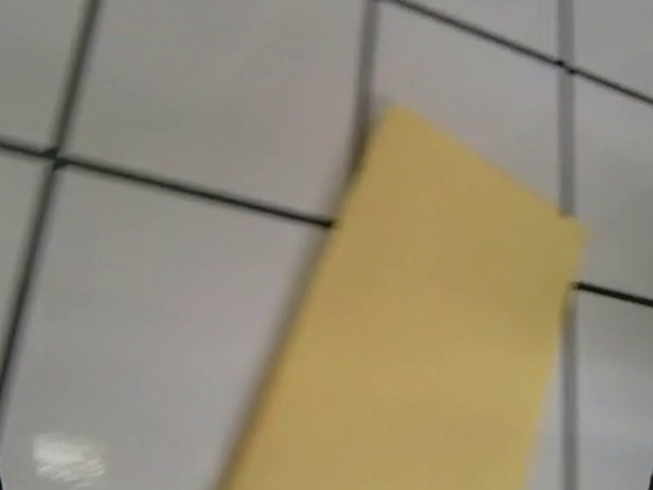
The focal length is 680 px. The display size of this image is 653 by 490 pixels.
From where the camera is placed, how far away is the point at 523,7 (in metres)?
0.30

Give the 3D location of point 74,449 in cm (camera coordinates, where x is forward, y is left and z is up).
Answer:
(18.7, 6.9, -5.6)

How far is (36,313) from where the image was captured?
0.623 ft

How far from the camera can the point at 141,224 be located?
0.682 feet

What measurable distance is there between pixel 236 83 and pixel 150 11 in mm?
37

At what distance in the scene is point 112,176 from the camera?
0.21 metres

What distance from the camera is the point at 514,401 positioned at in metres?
0.25

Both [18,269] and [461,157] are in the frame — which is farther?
[461,157]

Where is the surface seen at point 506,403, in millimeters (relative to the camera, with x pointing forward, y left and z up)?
(252, -66, -58)

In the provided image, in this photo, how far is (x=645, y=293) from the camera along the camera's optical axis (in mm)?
295

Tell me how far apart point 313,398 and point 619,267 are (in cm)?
15.3

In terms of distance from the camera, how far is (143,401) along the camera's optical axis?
197 millimetres

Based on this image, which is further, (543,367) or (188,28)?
(543,367)

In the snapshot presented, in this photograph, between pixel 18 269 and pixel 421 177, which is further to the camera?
pixel 421 177

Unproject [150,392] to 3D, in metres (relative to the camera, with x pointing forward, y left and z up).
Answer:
(0.199, 0.051, -0.043)

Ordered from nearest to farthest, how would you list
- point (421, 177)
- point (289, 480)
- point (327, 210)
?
point (289, 480) → point (327, 210) → point (421, 177)

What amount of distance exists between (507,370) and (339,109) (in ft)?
0.38

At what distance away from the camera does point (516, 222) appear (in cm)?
27.3

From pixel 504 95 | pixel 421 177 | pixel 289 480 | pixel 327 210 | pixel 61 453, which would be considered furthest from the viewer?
pixel 504 95

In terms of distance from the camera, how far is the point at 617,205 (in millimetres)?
300

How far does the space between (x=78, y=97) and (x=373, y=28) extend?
0.384 feet

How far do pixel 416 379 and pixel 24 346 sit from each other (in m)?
0.13

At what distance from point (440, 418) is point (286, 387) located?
0.06 meters
